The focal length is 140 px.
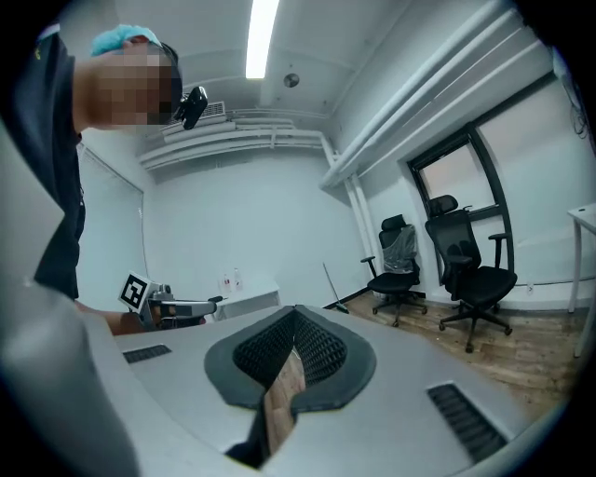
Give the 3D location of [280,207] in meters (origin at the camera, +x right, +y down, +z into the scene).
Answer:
(-0.250, -0.477, 2.171)

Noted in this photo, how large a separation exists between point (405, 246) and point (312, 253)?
4.340 ft

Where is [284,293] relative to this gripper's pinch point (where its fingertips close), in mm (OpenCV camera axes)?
(-172, 780, 1883)

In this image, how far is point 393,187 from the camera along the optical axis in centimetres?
163.0

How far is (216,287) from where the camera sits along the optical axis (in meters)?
1.75

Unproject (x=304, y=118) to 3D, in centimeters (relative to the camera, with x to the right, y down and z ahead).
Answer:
(15.3, -218.2, 212.7)

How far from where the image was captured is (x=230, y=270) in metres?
1.84

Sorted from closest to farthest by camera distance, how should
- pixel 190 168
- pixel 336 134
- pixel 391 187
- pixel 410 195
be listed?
1. pixel 410 195
2. pixel 391 187
3. pixel 190 168
4. pixel 336 134

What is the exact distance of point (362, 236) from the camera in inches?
83.81

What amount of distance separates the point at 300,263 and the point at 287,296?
0.54 meters

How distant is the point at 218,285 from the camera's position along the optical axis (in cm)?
176.5

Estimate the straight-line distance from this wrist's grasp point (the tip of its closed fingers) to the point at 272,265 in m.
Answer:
1.96

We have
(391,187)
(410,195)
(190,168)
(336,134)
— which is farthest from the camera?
(336,134)

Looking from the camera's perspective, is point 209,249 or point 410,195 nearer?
point 410,195

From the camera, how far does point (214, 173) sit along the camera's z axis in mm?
1976

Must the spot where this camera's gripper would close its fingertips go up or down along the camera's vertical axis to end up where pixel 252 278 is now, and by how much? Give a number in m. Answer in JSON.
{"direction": "down", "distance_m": 0.523}

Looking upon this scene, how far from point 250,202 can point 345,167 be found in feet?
4.87

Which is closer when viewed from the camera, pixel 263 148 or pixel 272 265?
pixel 272 265

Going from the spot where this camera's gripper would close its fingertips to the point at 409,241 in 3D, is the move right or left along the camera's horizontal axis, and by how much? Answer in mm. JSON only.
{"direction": "right", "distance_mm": 1410}

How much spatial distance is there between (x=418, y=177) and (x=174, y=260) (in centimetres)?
360.2

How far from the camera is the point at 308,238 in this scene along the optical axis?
7.286 ft

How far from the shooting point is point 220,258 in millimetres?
1828

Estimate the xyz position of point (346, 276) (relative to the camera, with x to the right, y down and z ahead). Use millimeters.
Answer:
(868, 668, 2306)

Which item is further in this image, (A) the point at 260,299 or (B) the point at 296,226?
(B) the point at 296,226

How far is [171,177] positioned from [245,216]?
4.920 ft

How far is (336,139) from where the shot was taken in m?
2.16

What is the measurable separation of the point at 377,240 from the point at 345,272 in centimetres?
75.5
